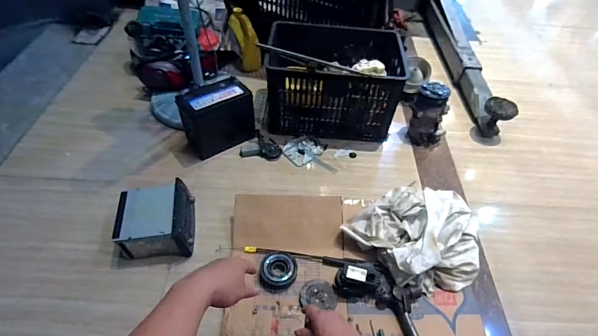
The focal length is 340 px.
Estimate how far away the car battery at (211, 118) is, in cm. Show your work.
Opposite edges: (182, 125), (253, 102)
Actual size ≈ 27.2 cm
Size in the image = √((253 − 182)² + (125 − 102)²) = 75 px
Depth = focal length × actual size ÷ size in the image = 340 × 27.2 ÷ 75 = 123.3 cm
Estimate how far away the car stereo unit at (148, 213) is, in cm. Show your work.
Opposite edges: (115, 218), (195, 218)
Actual size ≈ 23.5 cm
Size in the image = 195 − 115 = 80 px
Depth = focal length × actual size ÷ size in the image = 340 × 23.5 ÷ 80 = 99.9 cm
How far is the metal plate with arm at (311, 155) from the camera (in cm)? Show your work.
Opposite edges: (282, 148), (334, 171)
Actual size ≈ 21.6 cm
Size in the image = √((334 − 282)² + (171 − 148)²) = 57 px
Depth = focal length × actual size ÷ size in the image = 340 × 21.6 ÷ 57 = 128.8 cm
